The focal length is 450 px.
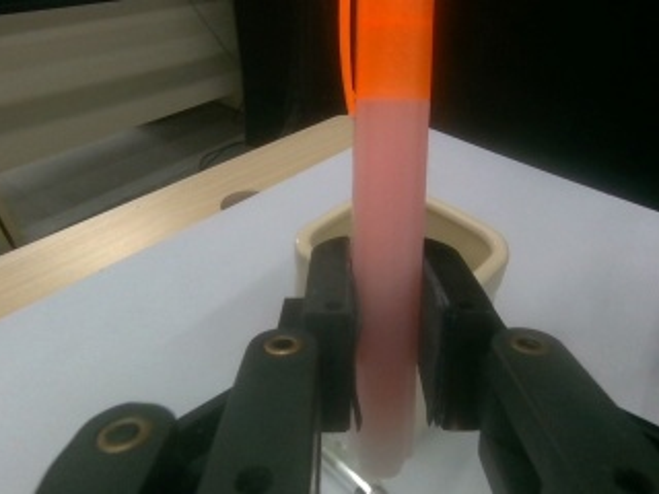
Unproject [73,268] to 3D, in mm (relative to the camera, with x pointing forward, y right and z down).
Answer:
(375, -214, 18)

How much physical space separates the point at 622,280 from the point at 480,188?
0.509 ft

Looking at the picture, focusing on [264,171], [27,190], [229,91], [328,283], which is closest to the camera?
[328,283]

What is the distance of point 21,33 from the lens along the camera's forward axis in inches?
46.91

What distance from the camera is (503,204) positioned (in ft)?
1.406

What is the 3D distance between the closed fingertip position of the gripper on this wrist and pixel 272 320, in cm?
20.6

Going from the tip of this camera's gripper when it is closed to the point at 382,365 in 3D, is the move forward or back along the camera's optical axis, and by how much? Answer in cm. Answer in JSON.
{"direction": "back", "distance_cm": 2.1}

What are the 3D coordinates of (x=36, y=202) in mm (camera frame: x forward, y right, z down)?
(1565, -1020, -154)

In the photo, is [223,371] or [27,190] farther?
[27,190]

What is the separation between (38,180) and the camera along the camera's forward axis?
5.491 feet

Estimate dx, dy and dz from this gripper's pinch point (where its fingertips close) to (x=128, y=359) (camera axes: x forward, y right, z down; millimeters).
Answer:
(167, -137, 63)

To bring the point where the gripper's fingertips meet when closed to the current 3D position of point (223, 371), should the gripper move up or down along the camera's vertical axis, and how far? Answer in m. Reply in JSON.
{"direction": "down", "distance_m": 0.069}

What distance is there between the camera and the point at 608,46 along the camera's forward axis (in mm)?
569

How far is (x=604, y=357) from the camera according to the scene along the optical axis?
0.291m

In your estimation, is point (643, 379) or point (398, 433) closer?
point (398, 433)

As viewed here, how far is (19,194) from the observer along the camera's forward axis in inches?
62.99

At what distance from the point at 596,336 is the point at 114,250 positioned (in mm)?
389

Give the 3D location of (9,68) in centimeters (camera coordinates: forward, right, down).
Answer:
(119.6, -85.1, -47.4)

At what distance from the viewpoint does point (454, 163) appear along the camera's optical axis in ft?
1.602

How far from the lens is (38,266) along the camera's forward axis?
37.4 centimetres

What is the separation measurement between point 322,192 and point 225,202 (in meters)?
0.100

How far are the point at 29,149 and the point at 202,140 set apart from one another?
760mm

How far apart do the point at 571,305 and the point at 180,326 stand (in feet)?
0.921

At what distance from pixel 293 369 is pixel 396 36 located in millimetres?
59

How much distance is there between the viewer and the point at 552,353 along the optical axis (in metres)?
0.068

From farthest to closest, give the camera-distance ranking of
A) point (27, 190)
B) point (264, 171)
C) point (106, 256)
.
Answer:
1. point (27, 190)
2. point (264, 171)
3. point (106, 256)

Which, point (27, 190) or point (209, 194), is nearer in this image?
point (209, 194)
